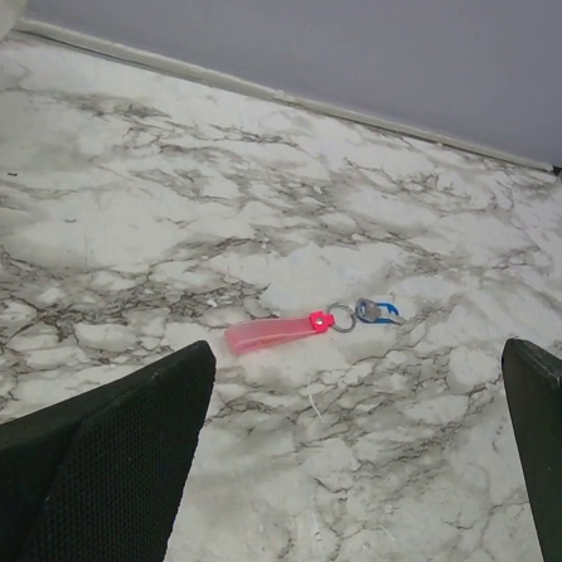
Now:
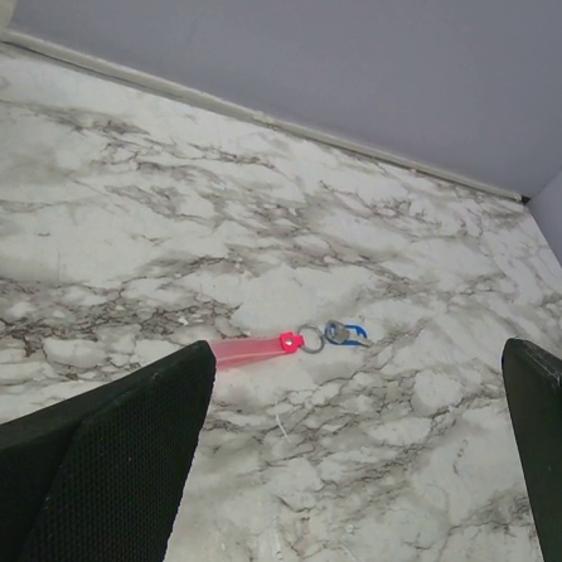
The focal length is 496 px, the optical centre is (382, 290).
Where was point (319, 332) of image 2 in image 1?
[350, 310]
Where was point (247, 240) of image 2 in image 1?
[273, 219]
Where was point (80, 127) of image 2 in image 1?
[101, 113]
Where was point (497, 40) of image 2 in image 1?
[523, 0]
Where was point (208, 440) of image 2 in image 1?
[242, 421]
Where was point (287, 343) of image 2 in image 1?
[318, 322]
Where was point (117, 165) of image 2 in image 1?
[140, 149]
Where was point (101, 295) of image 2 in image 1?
[129, 279]
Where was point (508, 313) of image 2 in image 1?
[543, 286]
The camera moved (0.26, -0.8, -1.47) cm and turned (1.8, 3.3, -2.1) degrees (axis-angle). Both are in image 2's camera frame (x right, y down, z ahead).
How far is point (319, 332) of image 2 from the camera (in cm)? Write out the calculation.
Same point in image 1: (350, 310)
Lens distortion: small
Corrected for the turn = (350, 310) rotated by (-1.8, -3.3, 2.1) degrees = (320, 324)
Shift in y = 324 - 332 = -8 px, too small to triangulate
Depth by eye ≈ 48.3 cm
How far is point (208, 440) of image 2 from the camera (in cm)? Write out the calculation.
Same point in image 1: (242, 421)
Lens distortion: small
Corrected for the turn = (242, 421) rotated by (-1.8, -3.3, 2.1) degrees = (204, 435)
Shift in y = 435 - 440 = -5 px, too small to triangulate
Depth by eye ≈ 36.7 cm
